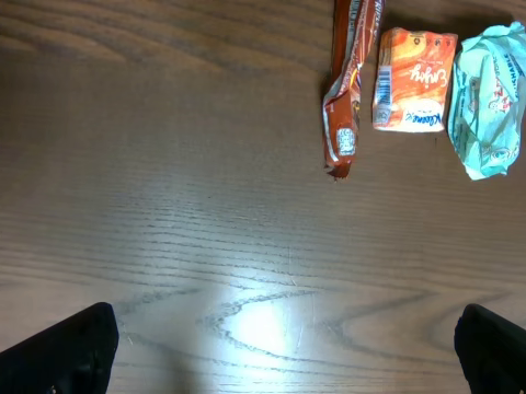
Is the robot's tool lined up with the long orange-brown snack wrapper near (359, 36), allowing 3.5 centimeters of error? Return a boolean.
false

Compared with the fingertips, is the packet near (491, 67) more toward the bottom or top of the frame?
top

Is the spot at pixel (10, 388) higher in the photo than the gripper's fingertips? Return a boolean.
false

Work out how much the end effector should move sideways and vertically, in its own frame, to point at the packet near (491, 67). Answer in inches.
right: 5.9 inches / up: 1.8 inches

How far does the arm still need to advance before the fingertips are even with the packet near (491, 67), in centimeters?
approx. 20.3 centimeters

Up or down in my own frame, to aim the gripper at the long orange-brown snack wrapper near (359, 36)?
up

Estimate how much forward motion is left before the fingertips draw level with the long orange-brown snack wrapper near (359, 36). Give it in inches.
approx. 7.8 inches

